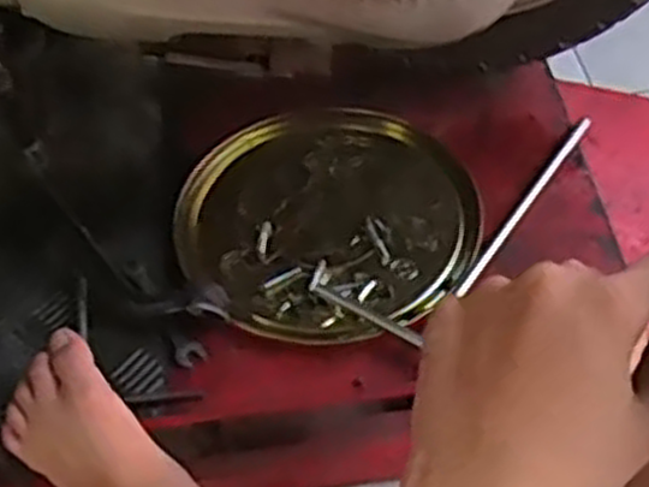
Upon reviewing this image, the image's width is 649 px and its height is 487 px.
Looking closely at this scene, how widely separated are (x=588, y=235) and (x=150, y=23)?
40.7cm

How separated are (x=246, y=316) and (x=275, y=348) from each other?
4.1 cm

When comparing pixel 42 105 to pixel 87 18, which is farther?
pixel 42 105

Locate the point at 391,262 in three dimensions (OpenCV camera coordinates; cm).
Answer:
(5.7, 1.7, 80.2)

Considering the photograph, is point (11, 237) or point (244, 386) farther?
point (11, 237)

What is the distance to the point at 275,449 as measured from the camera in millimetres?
989

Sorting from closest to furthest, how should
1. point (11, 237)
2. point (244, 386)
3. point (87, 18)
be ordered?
point (87, 18), point (244, 386), point (11, 237)

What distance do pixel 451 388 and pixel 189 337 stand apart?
18.31 inches

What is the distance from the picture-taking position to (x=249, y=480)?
100.4 centimetres

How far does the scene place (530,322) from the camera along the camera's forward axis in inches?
12.84

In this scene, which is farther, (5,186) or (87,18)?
(5,186)

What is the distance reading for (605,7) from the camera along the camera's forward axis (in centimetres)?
83.2

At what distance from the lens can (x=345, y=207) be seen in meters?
0.847

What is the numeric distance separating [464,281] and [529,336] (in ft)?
1.518

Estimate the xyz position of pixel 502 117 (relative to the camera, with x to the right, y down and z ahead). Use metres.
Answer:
(0.171, -0.121, 0.910)

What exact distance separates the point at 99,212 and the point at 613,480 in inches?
25.04

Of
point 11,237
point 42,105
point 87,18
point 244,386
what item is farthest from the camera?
point 42,105

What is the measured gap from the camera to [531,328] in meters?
0.325

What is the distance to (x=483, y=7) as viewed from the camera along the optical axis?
25.00 inches

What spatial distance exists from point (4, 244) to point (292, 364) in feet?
0.971

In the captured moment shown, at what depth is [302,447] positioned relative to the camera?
38.37 inches

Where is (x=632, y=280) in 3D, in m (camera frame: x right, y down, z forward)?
(0.110, 0.013, 0.333)

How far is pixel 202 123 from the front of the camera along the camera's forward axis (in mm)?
928
